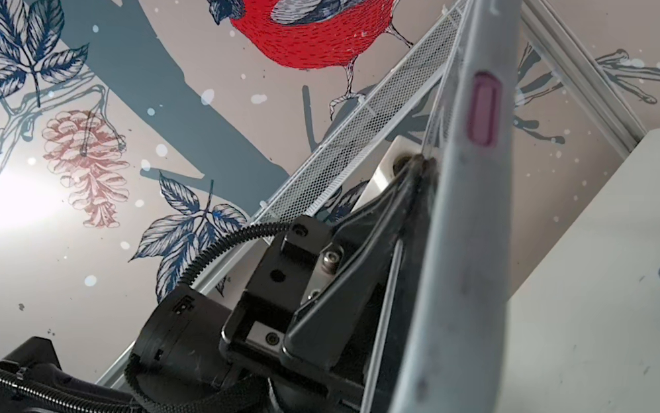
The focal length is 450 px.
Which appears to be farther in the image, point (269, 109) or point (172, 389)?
point (269, 109)

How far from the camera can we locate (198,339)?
24.9 cm

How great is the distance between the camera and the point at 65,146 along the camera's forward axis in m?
0.70

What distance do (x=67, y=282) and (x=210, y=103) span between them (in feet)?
1.08

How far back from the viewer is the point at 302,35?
0.72 meters

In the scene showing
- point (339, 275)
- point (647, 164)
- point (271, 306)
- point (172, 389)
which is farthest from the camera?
point (647, 164)

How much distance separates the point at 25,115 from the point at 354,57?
49.2cm

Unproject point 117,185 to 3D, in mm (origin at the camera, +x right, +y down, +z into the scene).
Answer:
(-316, -27, 710)

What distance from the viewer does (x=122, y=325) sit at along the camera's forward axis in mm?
710

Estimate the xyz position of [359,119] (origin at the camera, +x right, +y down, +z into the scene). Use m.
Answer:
(0.048, -0.121, 0.680)

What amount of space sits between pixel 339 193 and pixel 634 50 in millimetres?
490

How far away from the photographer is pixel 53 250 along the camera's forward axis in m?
0.70

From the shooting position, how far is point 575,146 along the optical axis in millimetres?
757

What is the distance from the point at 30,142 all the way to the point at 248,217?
324 mm

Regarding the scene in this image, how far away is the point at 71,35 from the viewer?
704mm

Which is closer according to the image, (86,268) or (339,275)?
(339,275)

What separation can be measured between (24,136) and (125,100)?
0.15 meters

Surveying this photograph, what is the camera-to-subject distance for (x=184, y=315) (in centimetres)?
25.6

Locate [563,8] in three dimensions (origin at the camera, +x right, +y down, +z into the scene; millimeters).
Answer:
(373, -293, 691)

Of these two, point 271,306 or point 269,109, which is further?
point 269,109

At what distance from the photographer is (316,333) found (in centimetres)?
16.6

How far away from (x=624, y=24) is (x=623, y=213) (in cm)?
25.8

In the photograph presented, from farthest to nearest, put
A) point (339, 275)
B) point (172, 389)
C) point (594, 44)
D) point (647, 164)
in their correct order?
point (594, 44)
point (647, 164)
point (172, 389)
point (339, 275)
